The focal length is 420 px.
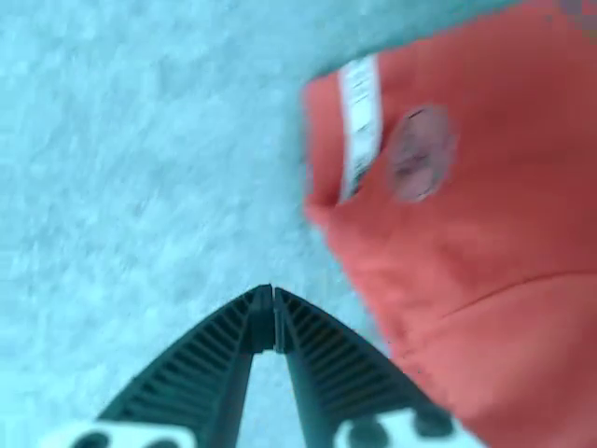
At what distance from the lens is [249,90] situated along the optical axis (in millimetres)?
183

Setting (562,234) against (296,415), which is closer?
(562,234)

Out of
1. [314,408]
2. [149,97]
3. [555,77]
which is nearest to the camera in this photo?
[314,408]

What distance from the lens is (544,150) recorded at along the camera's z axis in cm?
16.7

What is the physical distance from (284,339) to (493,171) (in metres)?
0.113

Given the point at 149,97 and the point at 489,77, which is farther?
the point at 149,97

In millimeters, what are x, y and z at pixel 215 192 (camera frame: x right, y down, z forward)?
(-37, -15, 193)

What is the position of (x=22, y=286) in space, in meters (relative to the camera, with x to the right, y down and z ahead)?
(-0.141, 0.031, 0.218)

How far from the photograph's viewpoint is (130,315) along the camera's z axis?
0.211 meters

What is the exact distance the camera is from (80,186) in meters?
0.203

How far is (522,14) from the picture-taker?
0.162 m

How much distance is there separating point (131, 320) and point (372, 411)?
6.38 inches

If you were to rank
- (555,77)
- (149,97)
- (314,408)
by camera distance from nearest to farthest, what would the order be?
(314,408) < (555,77) < (149,97)

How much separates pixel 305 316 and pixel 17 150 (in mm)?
176

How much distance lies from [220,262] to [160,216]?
36 mm

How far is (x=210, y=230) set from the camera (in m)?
0.197

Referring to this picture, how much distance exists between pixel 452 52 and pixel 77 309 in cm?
21.1

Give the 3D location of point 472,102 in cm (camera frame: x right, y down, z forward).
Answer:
(7.0, -4.9, 16.9)

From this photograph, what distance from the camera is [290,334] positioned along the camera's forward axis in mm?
108

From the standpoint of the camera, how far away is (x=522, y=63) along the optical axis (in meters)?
0.165

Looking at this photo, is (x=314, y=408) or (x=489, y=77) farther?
(x=489, y=77)

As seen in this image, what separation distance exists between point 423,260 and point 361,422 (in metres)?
0.112

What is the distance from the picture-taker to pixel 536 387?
179mm
